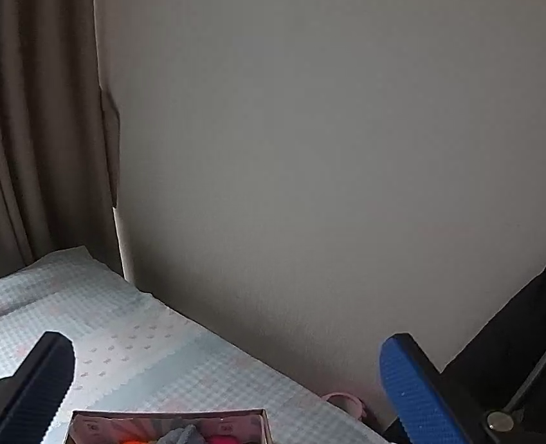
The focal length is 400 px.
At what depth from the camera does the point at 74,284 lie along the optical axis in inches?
36.50

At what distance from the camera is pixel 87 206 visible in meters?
1.13

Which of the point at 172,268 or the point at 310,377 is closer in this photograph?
the point at 310,377

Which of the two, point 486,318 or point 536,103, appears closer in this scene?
point 536,103

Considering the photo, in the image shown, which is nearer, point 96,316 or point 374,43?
point 374,43

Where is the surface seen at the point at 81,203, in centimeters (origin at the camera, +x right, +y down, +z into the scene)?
(-58.4, -6.0, 111.4)

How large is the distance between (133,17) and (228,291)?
71.9cm

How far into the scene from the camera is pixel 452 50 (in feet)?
1.54

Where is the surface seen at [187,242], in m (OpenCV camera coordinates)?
(-0.214, 0.051, 0.979)

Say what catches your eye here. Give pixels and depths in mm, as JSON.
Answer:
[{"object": "bed", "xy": [120, 350], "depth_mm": 761}]

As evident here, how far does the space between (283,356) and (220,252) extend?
28.6cm

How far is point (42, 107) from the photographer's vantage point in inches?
36.08

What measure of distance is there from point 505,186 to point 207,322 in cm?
80.5

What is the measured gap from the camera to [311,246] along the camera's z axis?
2.448 feet

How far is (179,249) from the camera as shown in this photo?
1012 mm

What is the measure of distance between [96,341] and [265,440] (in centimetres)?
45.0

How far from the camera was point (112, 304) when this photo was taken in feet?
2.91

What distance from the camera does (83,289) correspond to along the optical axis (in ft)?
2.99
